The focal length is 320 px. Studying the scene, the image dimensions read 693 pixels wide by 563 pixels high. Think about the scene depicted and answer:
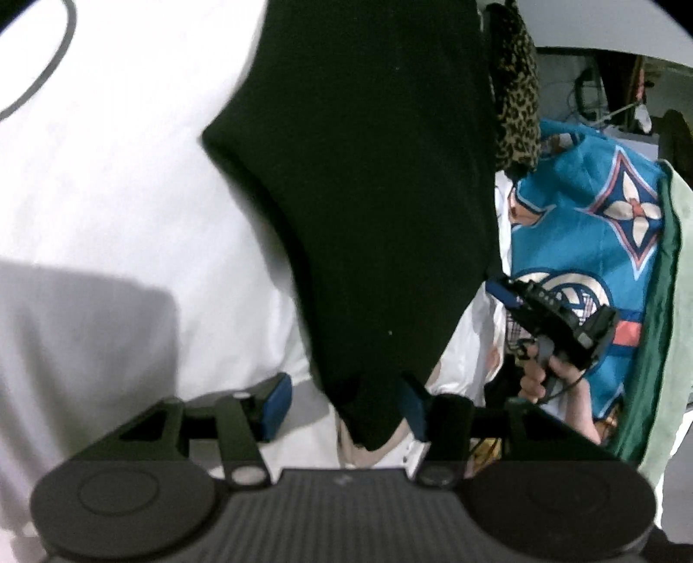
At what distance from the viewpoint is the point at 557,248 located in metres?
0.452

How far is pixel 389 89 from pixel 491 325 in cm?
39.3

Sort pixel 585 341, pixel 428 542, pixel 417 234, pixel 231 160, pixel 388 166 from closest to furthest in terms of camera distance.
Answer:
pixel 428 542 → pixel 231 160 → pixel 388 166 → pixel 417 234 → pixel 585 341

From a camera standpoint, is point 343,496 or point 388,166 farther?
point 388,166

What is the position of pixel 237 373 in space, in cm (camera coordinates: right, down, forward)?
(-4.2, 2.7, 12.1)

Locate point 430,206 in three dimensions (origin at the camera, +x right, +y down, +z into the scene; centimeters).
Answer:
(6.1, -7.1, 21.5)

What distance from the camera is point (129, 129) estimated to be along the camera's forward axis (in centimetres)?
7.3

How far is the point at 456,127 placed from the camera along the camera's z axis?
22.7cm

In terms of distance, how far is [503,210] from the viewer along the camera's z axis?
17.96 inches

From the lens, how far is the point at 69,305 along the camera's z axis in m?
0.067

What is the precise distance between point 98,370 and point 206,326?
0.043 meters

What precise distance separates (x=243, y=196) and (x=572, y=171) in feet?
1.920

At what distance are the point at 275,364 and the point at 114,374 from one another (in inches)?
2.83

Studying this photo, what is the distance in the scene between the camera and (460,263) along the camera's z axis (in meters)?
0.274

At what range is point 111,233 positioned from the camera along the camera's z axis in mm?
75

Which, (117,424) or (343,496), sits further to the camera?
(117,424)

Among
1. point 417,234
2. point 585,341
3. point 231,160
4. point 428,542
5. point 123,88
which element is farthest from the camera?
point 585,341

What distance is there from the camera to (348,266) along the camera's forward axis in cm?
15.6

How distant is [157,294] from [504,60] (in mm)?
488

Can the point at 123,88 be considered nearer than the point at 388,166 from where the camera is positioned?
Yes

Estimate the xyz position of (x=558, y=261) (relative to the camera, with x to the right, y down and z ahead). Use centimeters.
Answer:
(36.2, -7.5, 45.1)

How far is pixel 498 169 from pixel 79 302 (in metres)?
0.466

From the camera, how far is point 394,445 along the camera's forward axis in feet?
0.798
